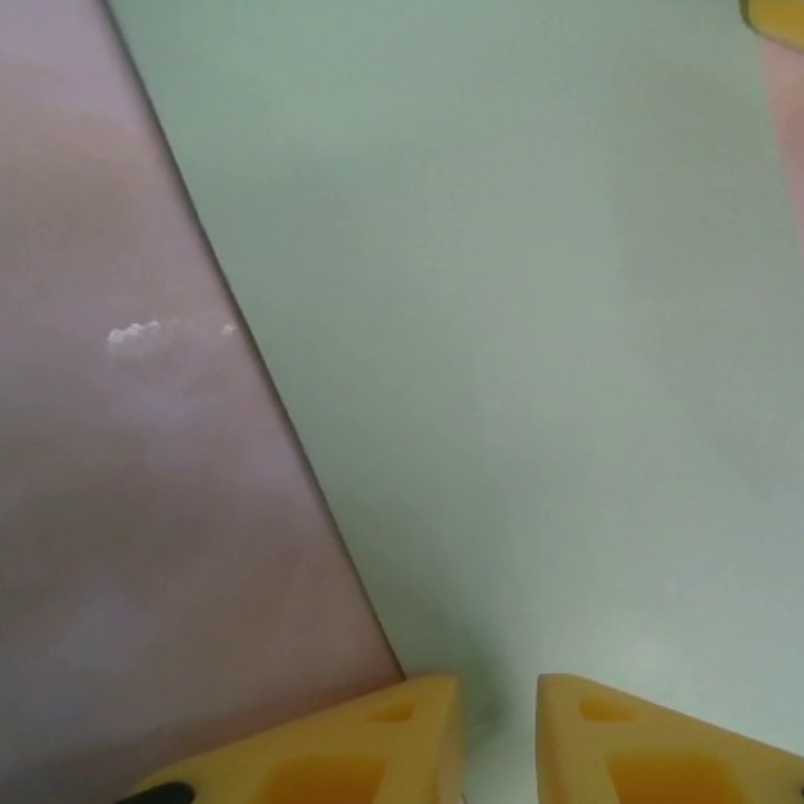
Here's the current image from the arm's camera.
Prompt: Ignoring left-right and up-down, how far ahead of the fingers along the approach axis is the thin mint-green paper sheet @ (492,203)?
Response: About 0.027m, forward only.

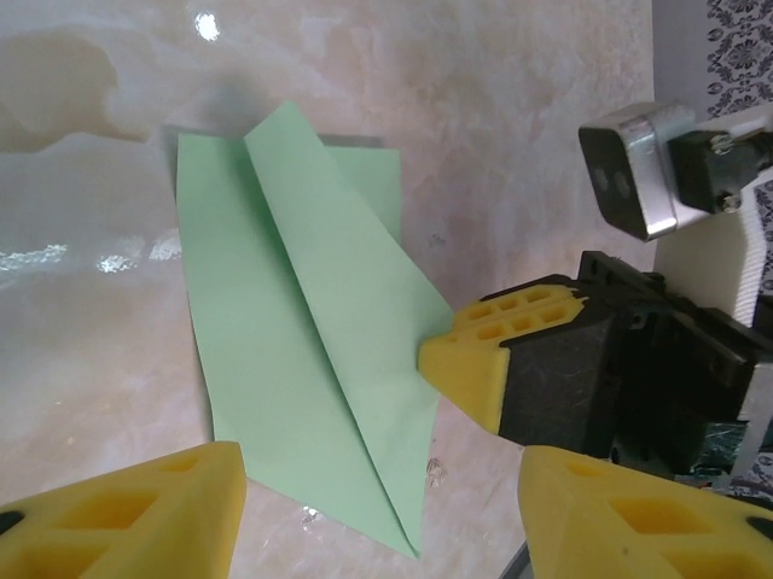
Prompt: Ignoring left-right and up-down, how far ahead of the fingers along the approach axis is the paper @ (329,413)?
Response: About 0.077m, forward only.

